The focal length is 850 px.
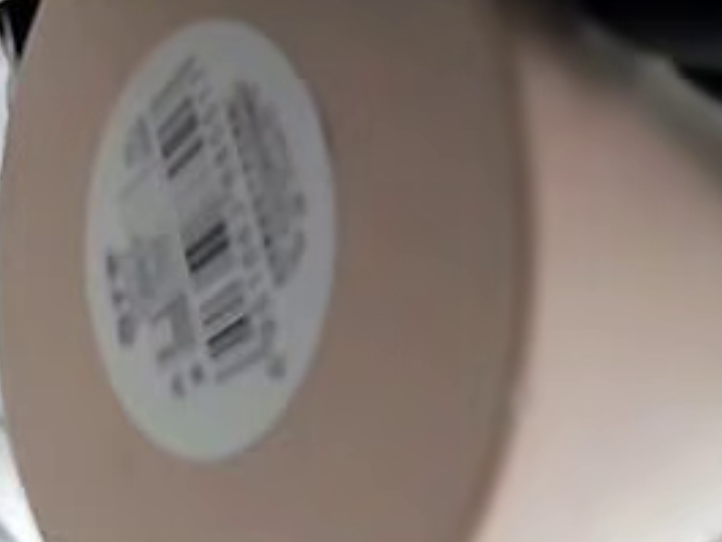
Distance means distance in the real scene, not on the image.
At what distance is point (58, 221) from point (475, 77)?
58mm

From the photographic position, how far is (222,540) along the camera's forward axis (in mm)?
80

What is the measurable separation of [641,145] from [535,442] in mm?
24

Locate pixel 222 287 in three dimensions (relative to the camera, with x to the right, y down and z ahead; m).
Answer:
(-0.013, 0.002, 0.079)

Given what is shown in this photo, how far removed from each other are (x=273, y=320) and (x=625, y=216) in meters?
0.030

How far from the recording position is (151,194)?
85 millimetres

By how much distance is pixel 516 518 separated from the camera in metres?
0.065

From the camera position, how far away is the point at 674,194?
6.9 centimetres

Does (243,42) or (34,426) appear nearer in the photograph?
(243,42)

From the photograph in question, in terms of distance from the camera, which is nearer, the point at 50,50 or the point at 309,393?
the point at 309,393

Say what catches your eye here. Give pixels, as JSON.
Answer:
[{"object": "white round barcode label", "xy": [208, 241]}]

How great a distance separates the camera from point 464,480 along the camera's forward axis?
64 mm

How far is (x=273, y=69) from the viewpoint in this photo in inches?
2.89

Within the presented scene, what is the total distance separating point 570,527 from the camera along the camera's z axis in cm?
7.0

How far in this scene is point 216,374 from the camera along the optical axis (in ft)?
0.263

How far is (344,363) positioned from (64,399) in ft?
0.147

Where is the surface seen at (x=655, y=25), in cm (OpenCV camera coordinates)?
(2.1, -1.8, 6.3)
